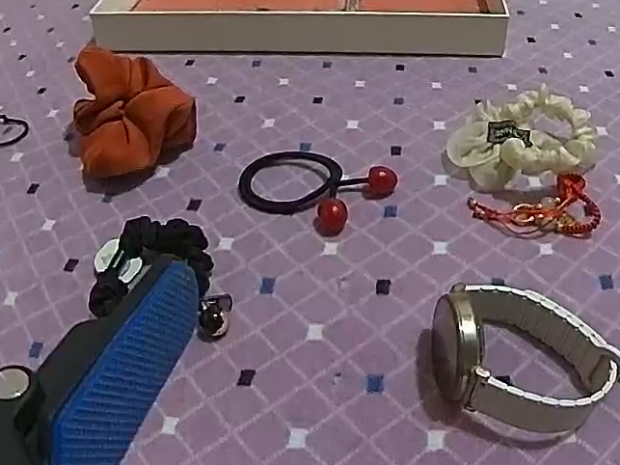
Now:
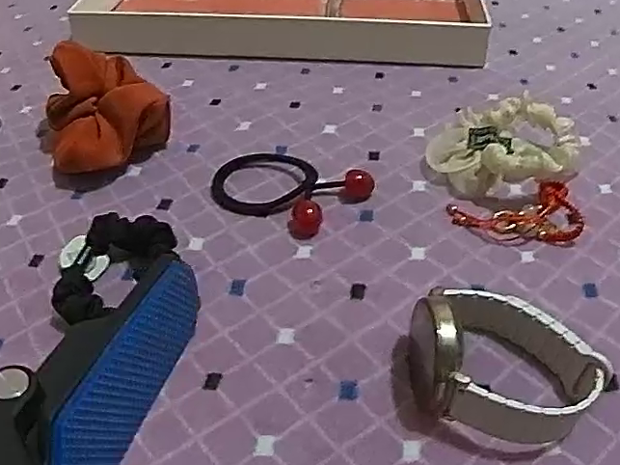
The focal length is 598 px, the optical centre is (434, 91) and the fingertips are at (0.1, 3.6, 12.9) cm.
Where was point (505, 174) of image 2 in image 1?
[524, 167]
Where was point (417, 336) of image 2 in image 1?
[439, 329]
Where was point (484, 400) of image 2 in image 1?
[503, 393]
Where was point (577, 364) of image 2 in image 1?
[591, 356]
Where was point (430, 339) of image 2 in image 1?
[452, 333]
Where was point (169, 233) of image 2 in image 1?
[199, 235]
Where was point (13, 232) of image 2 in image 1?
[47, 237]
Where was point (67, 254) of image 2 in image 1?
[102, 257]
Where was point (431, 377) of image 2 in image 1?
[454, 370]
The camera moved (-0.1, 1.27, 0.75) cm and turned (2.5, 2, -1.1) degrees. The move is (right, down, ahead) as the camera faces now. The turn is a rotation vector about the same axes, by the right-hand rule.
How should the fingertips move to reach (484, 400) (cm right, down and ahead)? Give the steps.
Same point in image 1: (503, 393)
Lens distortion: noticeable, but triangulation still works here
Corrected for the turn = (503, 393) rotated by (-2.5, -2, 1.1) degrees = (477, 427)
Disparity in y = 427 − 400 = 27 px
Pixels from centre = 427 − 91 = 336 px
Depth = (focal length × move down − pixels from centre × move ahead) ÷ disparity = (598 × 1.27 − 336 × 0.75) ÷ 27 = (759.46 − 252) ÷ 27 = 507.46 ÷ 27 = 18.8 cm
Right of the camera ≈ 1.7 cm
Down from the camera ≈ 10.8 cm
Offset = (right, down, depth) − fingertips = (1.7, 10.8, 18.8) − (0.1, 3.6, 12.9) = (1.6, 7.2, 5.9) cm
Between the fingers? no
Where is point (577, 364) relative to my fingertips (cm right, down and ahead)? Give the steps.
Same point in image 1: (591, 356)
Lens distortion: too large to triangulate
Depth ≈ 21.3 cm
Right of the camera ≈ 5.6 cm
Down from the camera ≈ 10.7 cm
Offset = (right, down, depth) − fingertips = (5.6, 10.7, 21.3) − (0.1, 3.6, 12.9) = (5.5, 7.1, 8.4) cm
Between the fingers? no
